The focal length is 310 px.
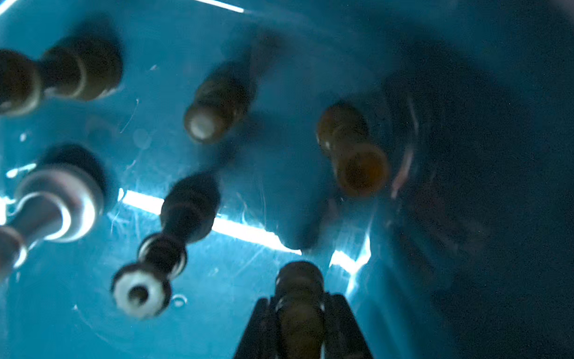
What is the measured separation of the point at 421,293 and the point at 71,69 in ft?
0.367

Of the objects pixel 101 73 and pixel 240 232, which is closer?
pixel 101 73

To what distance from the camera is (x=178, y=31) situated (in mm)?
91

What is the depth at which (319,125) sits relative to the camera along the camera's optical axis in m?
0.101

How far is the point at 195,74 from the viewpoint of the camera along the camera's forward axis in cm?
9.7

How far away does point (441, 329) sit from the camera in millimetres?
88

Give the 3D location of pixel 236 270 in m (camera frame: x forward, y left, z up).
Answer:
(0.128, 0.019, -0.032)

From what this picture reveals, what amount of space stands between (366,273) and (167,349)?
3.50 inches

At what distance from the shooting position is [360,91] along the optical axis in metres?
0.098

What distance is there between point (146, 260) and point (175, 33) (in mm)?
60

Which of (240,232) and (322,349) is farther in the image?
(240,232)

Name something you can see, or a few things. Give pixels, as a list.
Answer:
- storage box (541, 6)

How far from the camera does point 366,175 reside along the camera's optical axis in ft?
0.253

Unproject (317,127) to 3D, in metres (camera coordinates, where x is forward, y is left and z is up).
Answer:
(0.103, -0.010, 0.017)

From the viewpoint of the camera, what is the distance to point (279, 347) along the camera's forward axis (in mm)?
78

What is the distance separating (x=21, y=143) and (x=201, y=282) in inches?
3.00

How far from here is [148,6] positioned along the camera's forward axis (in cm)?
8.8

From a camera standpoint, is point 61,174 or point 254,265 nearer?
point 61,174
